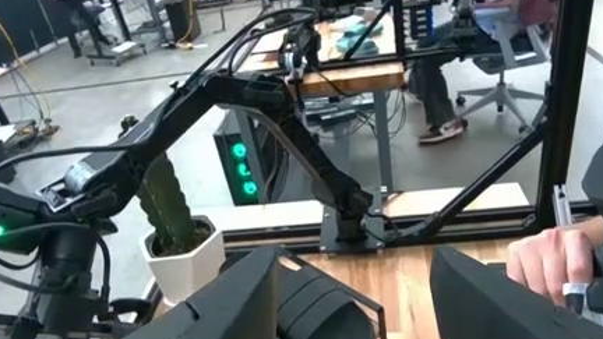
Along the viewing direction, how far away is the point at <351, 78> in m? 1.79
Checking: how far is the point at <285, 222> from the point at <358, 115> in m? 2.07
Please determine whether the point at <358, 115> is closer to the camera than the point at <285, 222>. (yes/no) No
Tell me if the point at <52, 123> is nearer to the camera than 2 m. (yes/no) No
What depth does the camera see the point at <589, 236> at in m? 0.34
is the point at <53, 13> more distant from the lens than the point at <335, 94>
(yes/no) Yes
The point at <589, 236> and the point at <351, 78>: distance in m? 1.51
